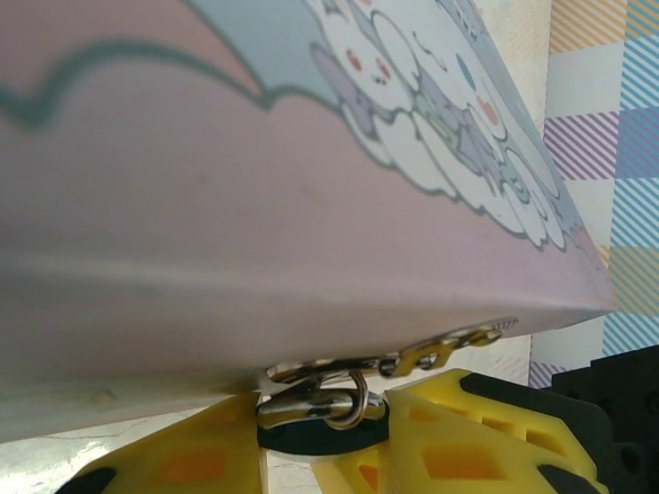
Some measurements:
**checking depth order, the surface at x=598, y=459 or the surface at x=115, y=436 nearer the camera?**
surface at x=598, y=459

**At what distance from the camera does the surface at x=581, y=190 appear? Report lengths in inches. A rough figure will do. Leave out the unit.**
24

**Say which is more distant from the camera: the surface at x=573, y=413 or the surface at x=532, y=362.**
surface at x=532, y=362

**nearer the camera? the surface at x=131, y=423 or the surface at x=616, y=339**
surface at x=131, y=423

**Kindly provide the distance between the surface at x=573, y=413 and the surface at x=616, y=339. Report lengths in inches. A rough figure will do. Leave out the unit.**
23

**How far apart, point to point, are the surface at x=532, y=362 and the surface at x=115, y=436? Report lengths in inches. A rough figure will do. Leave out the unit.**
25

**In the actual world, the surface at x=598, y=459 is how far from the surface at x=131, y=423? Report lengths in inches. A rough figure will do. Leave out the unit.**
6

